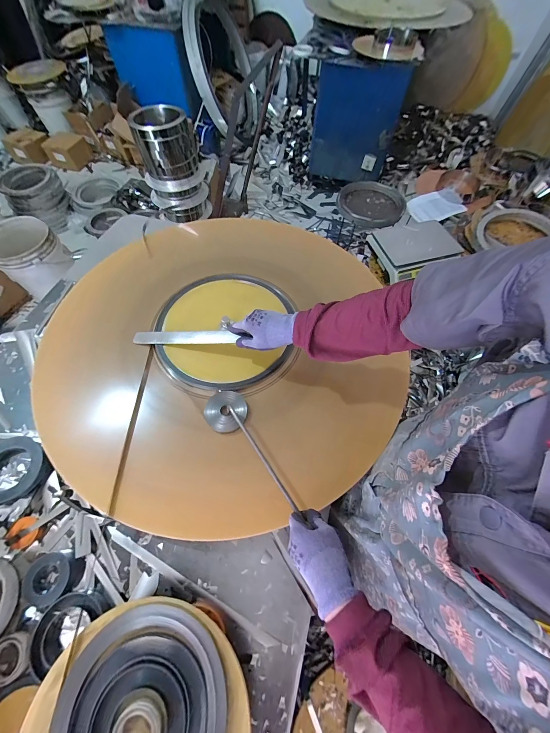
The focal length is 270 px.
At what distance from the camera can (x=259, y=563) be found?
0.479 meters

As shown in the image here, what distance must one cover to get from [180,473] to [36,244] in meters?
1.682

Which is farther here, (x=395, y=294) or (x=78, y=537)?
(x=78, y=537)

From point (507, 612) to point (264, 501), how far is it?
363 millimetres

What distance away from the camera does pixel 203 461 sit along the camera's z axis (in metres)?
0.522

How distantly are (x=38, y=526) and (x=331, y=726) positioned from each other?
0.745 meters

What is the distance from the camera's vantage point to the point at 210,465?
518 mm

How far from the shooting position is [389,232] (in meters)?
1.202

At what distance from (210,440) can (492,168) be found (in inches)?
92.48

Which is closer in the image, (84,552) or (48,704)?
(48,704)

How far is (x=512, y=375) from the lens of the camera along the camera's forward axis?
23.9 cm

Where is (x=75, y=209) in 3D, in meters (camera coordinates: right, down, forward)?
(-1.474, -1.161, 2.007)

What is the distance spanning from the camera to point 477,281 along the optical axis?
0.260 meters

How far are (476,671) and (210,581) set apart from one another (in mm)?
396

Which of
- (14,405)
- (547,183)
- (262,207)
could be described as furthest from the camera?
(262,207)

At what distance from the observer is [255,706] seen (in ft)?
1.314

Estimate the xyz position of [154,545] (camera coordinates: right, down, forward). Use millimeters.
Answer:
(-217, 322, 489)

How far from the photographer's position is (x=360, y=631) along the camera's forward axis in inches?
11.22

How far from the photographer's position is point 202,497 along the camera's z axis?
19.14 inches

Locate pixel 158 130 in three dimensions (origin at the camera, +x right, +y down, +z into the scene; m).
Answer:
(-0.500, -1.015, 1.168)

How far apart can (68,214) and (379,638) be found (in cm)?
279.6

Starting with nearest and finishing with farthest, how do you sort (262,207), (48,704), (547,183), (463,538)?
(463,538) < (48,704) < (547,183) < (262,207)

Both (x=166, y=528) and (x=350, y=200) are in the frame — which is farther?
(x=350, y=200)
